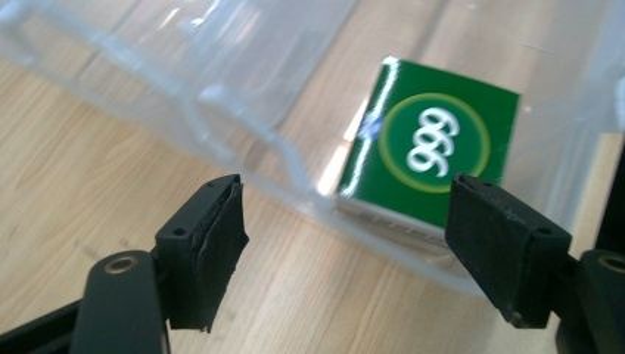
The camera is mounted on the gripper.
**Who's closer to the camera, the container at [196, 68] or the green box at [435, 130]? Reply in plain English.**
The green box, by the look of it.

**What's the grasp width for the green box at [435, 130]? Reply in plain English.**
Just about 0.070 m.

